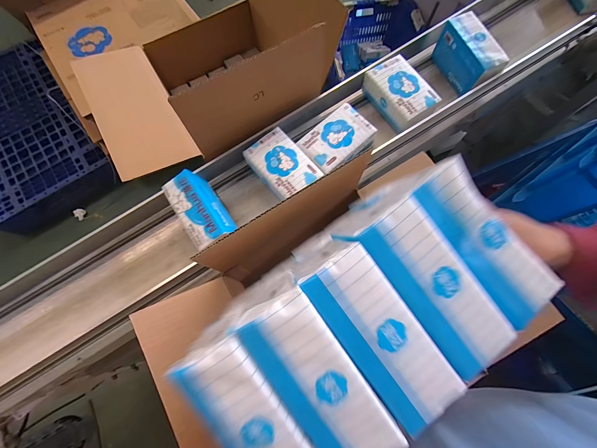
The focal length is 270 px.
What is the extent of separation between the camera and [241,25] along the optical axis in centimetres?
68.4

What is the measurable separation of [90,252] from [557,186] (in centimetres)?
83.5

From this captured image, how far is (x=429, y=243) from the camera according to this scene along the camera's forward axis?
222 millimetres

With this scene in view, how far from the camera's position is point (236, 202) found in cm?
55.0

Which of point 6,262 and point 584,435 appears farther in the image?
point 6,262

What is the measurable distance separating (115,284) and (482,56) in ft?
2.608

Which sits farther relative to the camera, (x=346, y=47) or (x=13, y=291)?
(x=346, y=47)

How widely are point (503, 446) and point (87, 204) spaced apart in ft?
5.266

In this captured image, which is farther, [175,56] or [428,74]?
[175,56]

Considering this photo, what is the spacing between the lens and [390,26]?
1.247 m

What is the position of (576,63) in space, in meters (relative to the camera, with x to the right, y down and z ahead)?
(0.600, -0.346, 0.582)

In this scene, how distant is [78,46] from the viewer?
3.387 ft

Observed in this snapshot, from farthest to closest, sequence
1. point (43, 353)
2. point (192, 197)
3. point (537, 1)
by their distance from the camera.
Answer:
point (537, 1) > point (43, 353) > point (192, 197)

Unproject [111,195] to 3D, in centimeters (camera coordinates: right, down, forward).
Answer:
(-89.4, -13.7, 128.8)

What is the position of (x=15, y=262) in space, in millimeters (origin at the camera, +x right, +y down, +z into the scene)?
(-1344, 185, 1282)

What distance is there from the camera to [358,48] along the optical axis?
4.293 feet

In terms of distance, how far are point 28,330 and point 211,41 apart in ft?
2.408

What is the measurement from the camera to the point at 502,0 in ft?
1.989

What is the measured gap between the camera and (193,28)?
650mm

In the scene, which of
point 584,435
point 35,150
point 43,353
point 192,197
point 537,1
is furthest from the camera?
point 35,150

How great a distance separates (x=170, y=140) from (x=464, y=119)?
0.606 meters

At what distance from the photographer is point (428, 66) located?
603 millimetres

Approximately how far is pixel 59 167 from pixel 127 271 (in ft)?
3.623
